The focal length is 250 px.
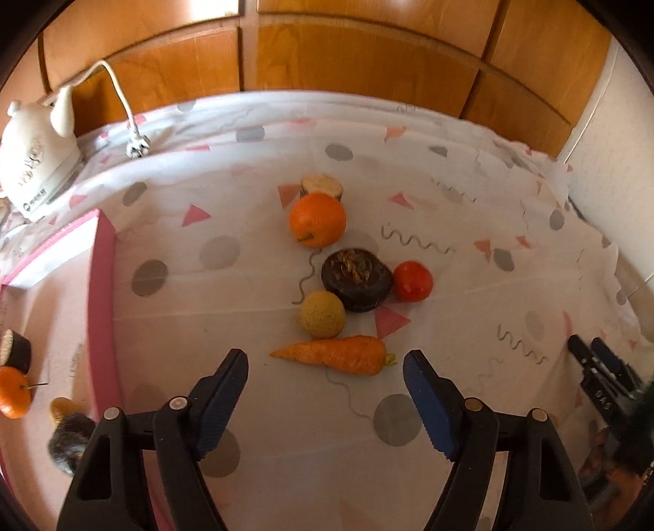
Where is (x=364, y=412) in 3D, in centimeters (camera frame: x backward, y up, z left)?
(-12.5, -7.1, -2.2)

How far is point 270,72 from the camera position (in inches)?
10.37

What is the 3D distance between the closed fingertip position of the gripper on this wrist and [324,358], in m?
0.004

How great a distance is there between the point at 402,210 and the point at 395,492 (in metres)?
0.219

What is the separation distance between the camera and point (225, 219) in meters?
0.184

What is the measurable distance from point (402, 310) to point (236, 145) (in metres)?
0.222

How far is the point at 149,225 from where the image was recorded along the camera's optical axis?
0.170 metres

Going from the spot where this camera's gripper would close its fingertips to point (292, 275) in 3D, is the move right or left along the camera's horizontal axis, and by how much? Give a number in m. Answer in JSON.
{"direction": "left", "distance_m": 0.021}

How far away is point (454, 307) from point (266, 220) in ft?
0.520

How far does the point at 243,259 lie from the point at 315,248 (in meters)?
0.052

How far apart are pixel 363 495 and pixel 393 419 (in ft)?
0.158

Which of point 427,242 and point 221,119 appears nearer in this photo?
point 427,242

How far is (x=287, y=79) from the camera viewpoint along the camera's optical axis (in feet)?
0.913

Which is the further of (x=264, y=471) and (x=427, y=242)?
(x=427, y=242)

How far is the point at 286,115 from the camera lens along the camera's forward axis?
0.898ft

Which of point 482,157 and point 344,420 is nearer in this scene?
point 344,420

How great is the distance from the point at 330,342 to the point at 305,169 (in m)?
0.173

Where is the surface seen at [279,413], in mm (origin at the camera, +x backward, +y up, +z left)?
(-120, -68, 24)

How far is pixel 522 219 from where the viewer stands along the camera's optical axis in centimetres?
24.7

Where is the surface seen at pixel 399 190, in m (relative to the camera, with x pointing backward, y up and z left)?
(-0.232, 0.095, -0.075)

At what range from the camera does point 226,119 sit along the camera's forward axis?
265 mm

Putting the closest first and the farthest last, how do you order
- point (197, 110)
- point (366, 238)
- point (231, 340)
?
point (231, 340) < point (366, 238) < point (197, 110)

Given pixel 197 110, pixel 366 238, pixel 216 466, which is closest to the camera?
pixel 216 466

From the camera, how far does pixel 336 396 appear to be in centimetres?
12.9

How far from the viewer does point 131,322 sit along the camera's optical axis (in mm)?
128

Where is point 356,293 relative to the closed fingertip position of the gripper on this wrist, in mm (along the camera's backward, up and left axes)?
(-13, 29, -18)

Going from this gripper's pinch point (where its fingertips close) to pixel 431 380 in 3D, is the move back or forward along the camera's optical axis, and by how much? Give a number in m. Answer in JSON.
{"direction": "back", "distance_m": 0.052}
